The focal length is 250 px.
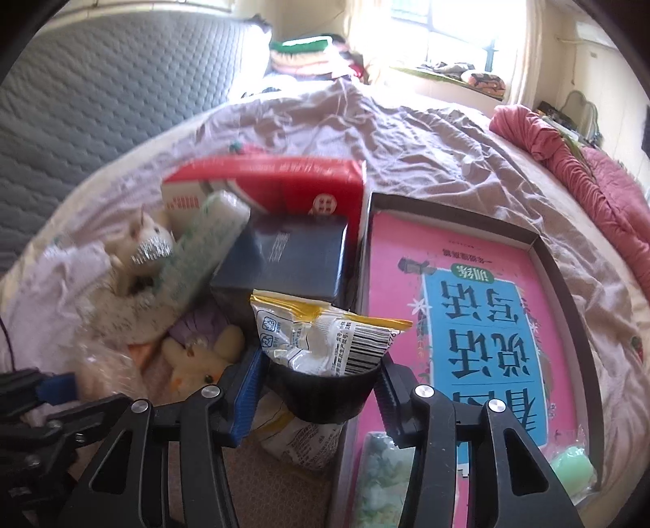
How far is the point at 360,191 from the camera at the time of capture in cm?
16.5

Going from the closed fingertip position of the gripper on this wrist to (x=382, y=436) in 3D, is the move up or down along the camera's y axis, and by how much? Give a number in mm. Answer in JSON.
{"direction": "down", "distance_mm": 41}

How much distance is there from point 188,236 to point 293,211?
0.255ft

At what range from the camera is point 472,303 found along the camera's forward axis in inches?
7.35

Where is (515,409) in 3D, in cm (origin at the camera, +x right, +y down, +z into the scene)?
(14.4, 9.7, 12.3)

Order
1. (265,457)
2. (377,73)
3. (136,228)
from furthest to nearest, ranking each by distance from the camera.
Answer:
1. (377,73)
2. (136,228)
3. (265,457)

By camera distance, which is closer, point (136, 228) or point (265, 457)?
point (265, 457)

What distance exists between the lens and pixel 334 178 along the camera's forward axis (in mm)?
167

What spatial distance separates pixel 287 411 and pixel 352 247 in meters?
0.120

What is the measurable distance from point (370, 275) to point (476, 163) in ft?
1.240

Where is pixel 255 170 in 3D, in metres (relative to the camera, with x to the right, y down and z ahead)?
(-0.050, -0.084, 0.180)

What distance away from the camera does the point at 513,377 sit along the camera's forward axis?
5.52 inches

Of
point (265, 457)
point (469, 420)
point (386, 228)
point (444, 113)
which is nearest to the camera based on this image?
point (469, 420)

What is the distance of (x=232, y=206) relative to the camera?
133 millimetres

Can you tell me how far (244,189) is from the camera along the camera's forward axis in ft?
0.569

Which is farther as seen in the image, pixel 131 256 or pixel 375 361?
pixel 131 256

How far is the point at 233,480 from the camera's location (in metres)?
0.107

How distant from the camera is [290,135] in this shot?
0.456 metres

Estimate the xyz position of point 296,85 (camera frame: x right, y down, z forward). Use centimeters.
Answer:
(-14.3, -115.5, 117.1)

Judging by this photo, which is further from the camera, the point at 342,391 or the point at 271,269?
the point at 271,269

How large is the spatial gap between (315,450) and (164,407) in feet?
0.239

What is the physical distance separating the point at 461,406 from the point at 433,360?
9.3 cm

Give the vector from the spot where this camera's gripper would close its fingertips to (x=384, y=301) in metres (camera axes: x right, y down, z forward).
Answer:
(0.048, -0.018, 0.058)

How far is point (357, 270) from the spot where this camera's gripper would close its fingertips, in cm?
6.5

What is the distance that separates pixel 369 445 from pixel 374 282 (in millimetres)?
127

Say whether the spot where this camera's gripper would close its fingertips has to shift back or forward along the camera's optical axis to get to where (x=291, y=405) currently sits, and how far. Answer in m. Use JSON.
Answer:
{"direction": "back", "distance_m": 0.031}

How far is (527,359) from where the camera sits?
0.490 ft
